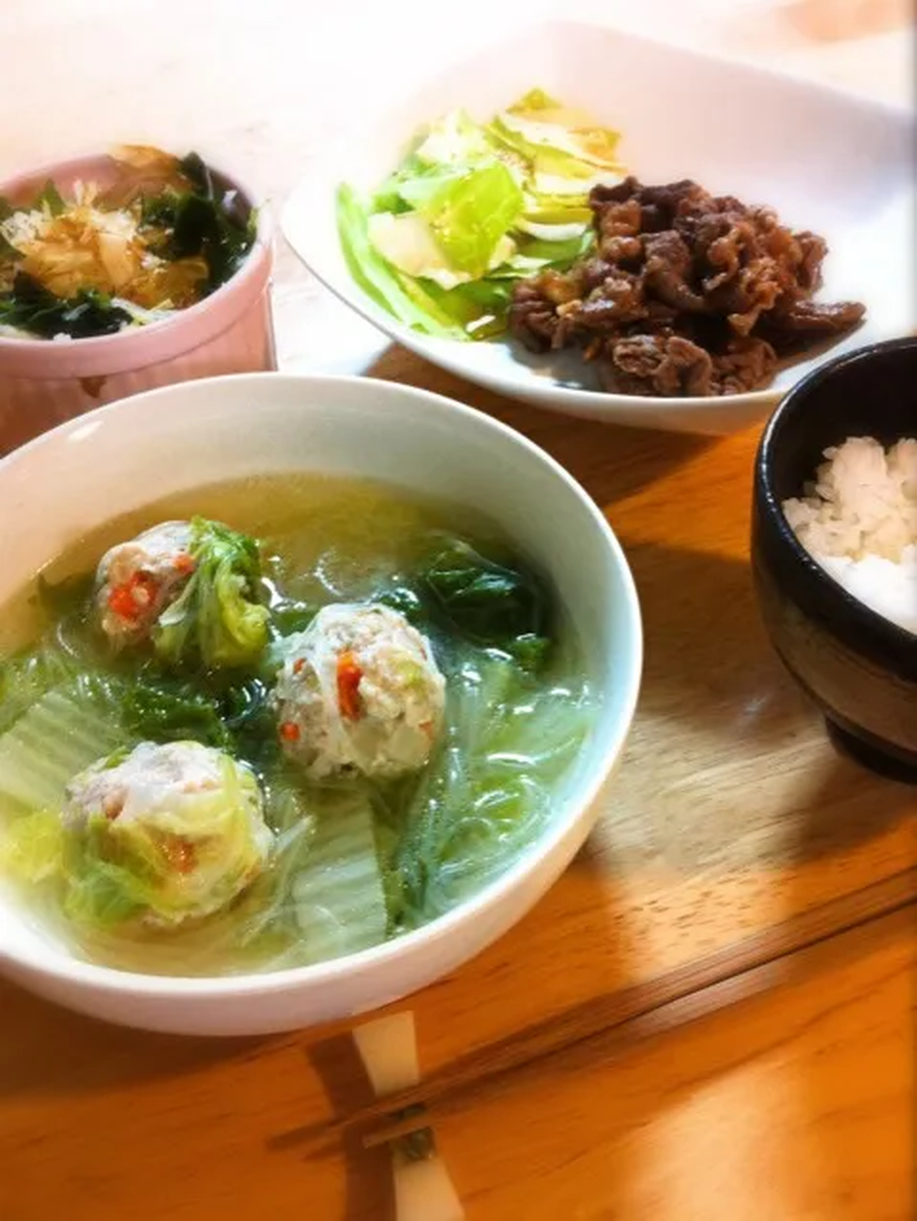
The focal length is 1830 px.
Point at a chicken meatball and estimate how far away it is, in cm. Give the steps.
Pixel: (167, 831)
Opposite edges: (66, 829), (270, 833)
Size in pixels = √((270 − 66)² + (833 − 829)²) = 204 px
Physical size ≈ 5.0 cm
Distance = focal length × physical size / size in pixels = 1830 × 5.0 / 204 = 44.9 cm
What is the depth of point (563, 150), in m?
0.697
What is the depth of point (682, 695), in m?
0.522
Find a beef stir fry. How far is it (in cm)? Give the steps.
Pixel: (682, 293)
Opposite edges: (514, 297), (862, 305)
Size in pixels = √((862 − 514)² + (305 − 297)²) = 348 px
Physical size ≈ 11.5 cm
Distance = focal length × physical size / size in pixels = 1830 × 11.5 / 348 = 60.5 cm
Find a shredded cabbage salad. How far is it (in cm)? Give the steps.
Pixel: (475, 213)
Opposite edges: (364, 289), (605, 129)
Size in pixels = √((605 − 364)² + (289 − 129)²) = 289 px
Physical size ≈ 10.6 cm
Distance = focal length × physical size / size in pixels = 1830 × 10.6 / 289 = 67.1 cm
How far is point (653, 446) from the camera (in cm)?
59.2
